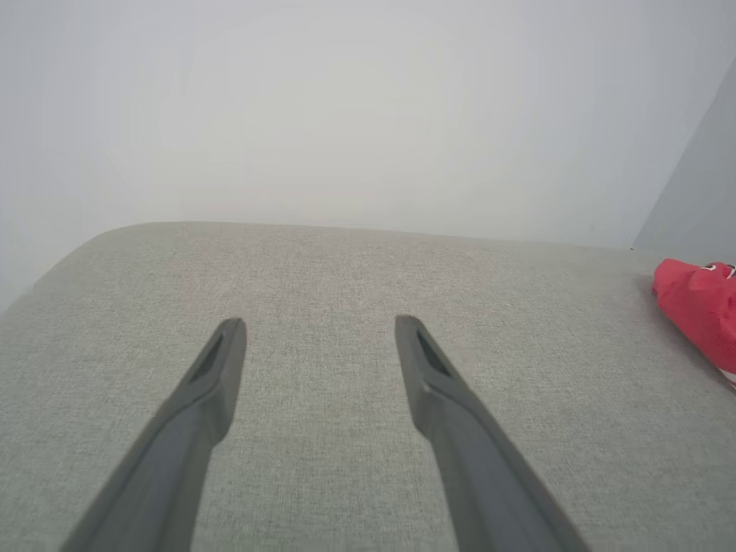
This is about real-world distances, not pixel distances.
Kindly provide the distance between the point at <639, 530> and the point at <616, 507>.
13 mm
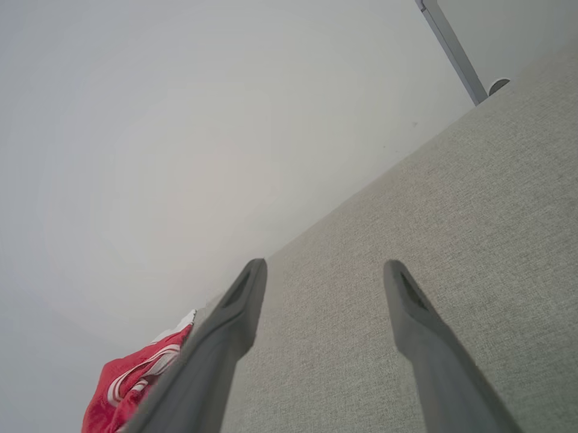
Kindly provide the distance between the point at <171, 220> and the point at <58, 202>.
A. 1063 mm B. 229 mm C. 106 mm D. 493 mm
B
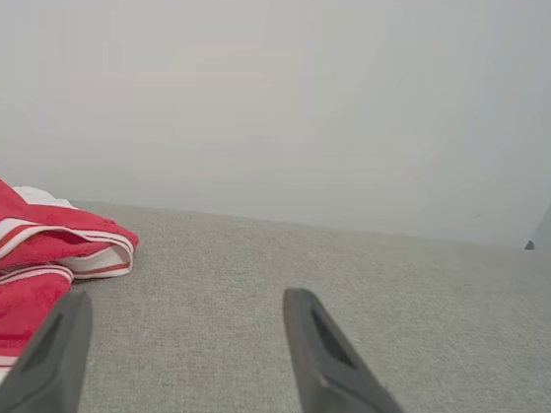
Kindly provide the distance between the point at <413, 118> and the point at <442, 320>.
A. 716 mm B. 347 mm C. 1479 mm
B
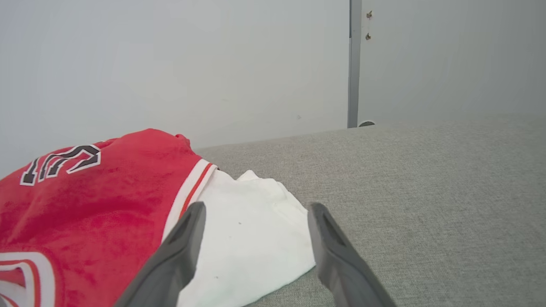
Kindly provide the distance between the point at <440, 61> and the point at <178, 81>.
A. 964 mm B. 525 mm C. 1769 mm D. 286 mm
B
